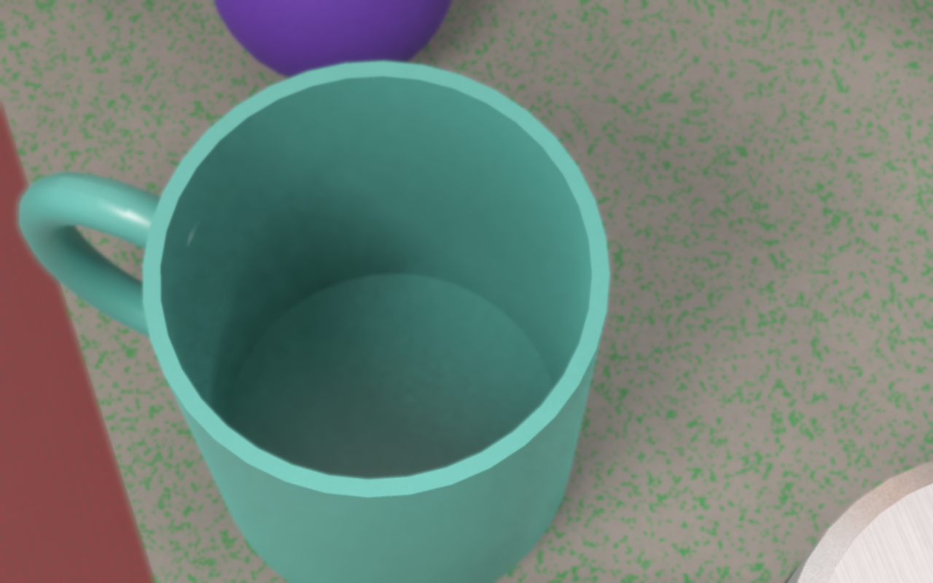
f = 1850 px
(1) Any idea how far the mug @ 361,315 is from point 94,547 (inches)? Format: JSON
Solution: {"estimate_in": 32.8}
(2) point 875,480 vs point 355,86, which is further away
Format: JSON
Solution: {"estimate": "point 875,480"}
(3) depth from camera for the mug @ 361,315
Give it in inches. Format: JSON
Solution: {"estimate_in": 16.2}
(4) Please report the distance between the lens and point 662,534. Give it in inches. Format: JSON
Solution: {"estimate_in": 15.7}
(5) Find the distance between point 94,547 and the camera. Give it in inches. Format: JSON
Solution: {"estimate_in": 47.2}
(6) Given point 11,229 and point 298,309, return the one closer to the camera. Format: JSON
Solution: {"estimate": "point 298,309"}
